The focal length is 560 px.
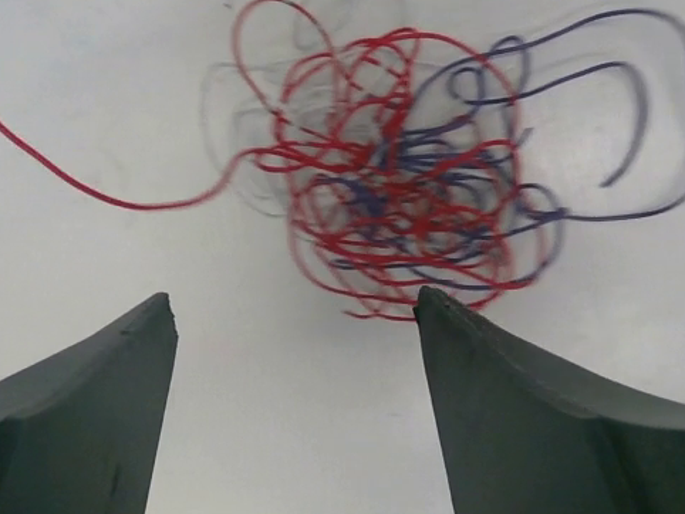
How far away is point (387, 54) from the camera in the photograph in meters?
0.24

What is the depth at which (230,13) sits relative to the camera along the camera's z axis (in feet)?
0.83

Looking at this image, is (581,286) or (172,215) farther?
(172,215)

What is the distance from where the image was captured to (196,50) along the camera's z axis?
26.0cm

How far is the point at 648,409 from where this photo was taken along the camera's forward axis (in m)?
0.07

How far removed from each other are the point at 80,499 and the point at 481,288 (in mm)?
197

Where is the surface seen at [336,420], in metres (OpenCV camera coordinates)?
(-0.003, 0.080, 0.275)

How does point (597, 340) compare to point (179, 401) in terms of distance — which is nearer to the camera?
point (597, 340)

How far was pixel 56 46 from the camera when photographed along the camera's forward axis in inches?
10.80

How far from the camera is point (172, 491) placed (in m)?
0.30

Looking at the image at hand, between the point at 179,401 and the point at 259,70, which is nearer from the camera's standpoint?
the point at 259,70

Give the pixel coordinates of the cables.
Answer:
(407, 208)

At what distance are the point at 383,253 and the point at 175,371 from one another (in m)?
0.13

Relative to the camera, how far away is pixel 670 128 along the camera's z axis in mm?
227

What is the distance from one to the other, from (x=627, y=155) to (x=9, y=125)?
30.5 centimetres

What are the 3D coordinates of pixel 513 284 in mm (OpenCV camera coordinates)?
(74, 12, 248)

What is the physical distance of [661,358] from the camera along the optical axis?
0.24 m

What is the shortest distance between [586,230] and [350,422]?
5.47 inches
